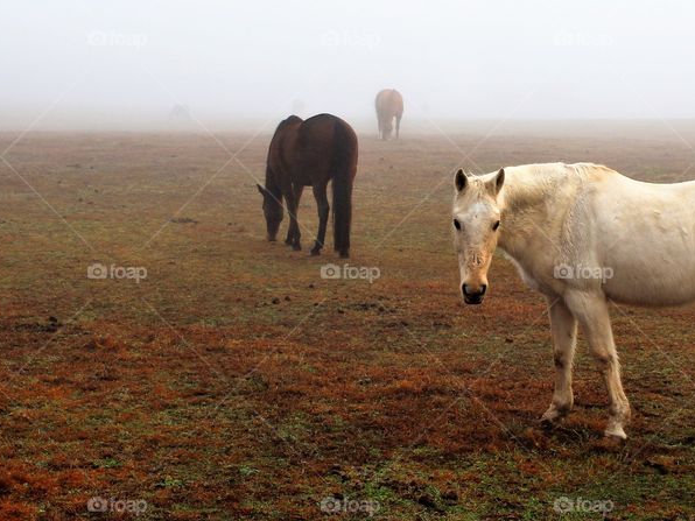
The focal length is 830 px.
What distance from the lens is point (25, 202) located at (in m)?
20.7

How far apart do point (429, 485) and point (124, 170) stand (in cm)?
2497

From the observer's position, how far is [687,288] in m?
6.58

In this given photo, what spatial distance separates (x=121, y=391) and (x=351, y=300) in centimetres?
457

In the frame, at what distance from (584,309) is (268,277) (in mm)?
7302

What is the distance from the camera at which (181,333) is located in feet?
32.4

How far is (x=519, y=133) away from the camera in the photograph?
7300 cm

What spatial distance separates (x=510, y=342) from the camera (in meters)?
9.76

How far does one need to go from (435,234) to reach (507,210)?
10794 mm

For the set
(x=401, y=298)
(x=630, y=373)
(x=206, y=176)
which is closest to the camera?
(x=630, y=373)

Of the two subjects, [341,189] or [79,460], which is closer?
[79,460]

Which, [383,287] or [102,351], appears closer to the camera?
[102,351]

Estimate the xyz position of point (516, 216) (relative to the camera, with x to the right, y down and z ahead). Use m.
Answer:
(1.35, -0.36, 6.70)

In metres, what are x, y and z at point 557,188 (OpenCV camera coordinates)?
(1.72, -0.59, 6.82)

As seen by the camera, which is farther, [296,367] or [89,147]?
[89,147]

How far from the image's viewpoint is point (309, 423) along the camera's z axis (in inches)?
280

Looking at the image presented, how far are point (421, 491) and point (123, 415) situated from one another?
2816mm

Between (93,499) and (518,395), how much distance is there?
4.06 meters

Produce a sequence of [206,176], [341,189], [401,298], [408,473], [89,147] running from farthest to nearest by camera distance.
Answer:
[89,147], [206,176], [341,189], [401,298], [408,473]

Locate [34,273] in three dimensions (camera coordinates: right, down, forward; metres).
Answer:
(-4.93, 0.20, 12.95)

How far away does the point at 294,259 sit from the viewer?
1472 centimetres

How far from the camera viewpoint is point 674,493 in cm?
583

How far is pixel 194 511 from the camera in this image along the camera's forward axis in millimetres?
5482
